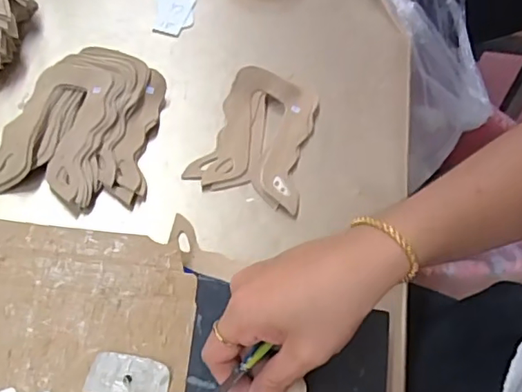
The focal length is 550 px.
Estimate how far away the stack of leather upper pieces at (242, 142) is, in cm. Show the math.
Endpoints: (257, 66), (219, 191)
True span ≈ 10.9 cm
Apparent span = √((257 − 219)² + (191 − 66)²) = 131 px
Depth = focal length × true span / apparent span = 550 × 10.9 / 131 = 45.8 cm
